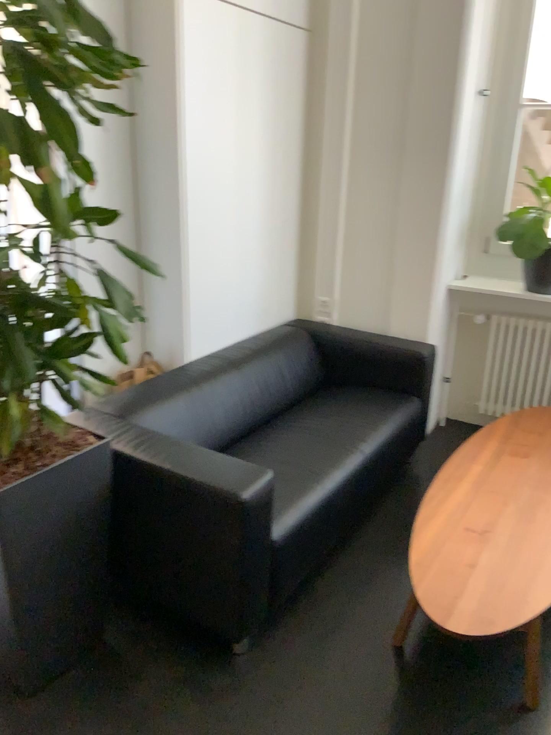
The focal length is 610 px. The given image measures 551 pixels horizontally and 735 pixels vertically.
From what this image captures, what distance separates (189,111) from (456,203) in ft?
5.49

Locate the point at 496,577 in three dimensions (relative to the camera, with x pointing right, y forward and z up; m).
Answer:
(0.65, 1.80, -0.64)

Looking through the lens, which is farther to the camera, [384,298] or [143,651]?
[384,298]

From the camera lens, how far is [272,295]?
3475 mm

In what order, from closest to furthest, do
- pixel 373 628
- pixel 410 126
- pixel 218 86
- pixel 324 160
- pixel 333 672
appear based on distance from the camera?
pixel 333 672, pixel 373 628, pixel 218 86, pixel 410 126, pixel 324 160

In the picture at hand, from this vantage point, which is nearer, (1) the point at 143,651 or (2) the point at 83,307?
(2) the point at 83,307

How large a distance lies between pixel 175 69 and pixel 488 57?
1815 mm

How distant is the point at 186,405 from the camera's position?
249 cm

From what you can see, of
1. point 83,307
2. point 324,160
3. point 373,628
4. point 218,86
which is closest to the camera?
point 83,307

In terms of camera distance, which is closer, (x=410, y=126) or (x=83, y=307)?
(x=83, y=307)

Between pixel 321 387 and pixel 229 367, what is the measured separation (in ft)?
2.23

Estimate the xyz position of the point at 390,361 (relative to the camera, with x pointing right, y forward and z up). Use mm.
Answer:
(595, 3148, -12)

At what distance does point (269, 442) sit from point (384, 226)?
1.39 m

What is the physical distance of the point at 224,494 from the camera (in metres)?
1.79

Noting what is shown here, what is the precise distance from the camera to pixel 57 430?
1830 millimetres

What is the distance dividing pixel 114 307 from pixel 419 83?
205cm

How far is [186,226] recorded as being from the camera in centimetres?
259

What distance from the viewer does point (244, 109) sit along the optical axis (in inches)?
113

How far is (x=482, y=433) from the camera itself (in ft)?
9.08

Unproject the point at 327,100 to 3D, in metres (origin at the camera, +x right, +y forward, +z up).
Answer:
(0.27, 3.18, 1.34)

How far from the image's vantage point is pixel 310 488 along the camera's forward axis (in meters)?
2.23

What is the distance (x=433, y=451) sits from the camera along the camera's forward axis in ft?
11.1

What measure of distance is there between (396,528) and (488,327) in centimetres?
144
